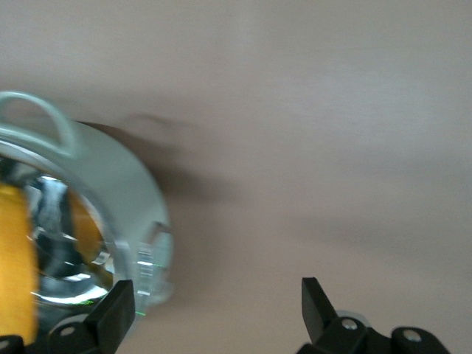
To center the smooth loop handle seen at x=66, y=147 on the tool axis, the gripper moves 12.4 cm left and 7.7 cm up.
